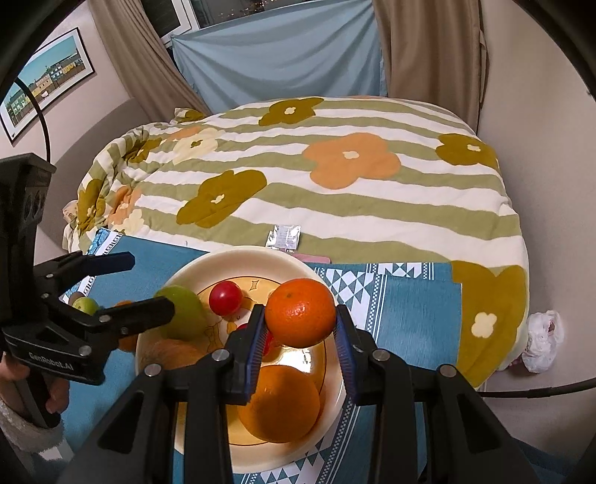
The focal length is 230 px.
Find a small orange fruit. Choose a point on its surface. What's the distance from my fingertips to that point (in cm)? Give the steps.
Where the fingertips would meet: pixel (300, 317), depth ~ 12.9 cm
Small orange fruit: pixel (301, 308), depth ~ 9.9 cm
Forward = object depth - fingertip depth = 9.9 - 12.9 = -3.0 cm
Right of the fingertips ~ 0.0 cm
Down from the fingertips ~ -1.3 cm
Distance = sqrt(forward**2 + right**2 + down**2) = sqrt((-3.0)**2 + 0.0**2 + (-1.3)**2) = 3.3 cm
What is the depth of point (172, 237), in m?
0.585
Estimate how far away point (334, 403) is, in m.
0.123
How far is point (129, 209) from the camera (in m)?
0.777
